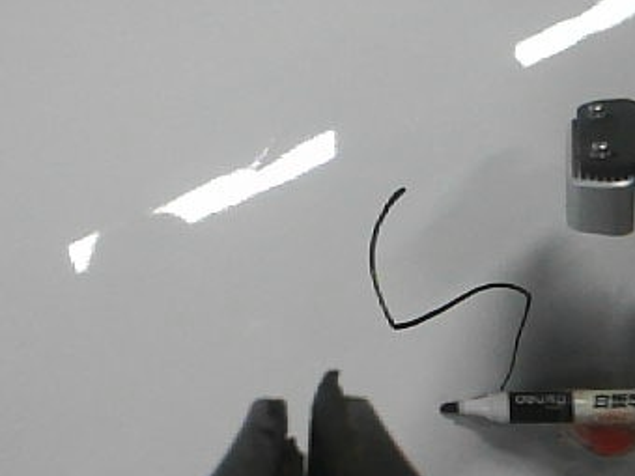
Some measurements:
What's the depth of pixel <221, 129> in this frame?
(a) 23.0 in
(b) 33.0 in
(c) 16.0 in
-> c
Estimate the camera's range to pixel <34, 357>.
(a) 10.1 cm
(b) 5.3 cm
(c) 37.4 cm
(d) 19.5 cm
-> c
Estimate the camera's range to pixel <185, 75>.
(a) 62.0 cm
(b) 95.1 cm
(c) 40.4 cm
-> c
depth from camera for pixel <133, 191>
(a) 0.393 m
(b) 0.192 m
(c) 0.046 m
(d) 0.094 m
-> a
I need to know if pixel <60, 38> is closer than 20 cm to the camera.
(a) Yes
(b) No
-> b
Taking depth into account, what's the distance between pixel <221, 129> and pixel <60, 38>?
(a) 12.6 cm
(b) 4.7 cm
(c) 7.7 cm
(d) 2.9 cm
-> c
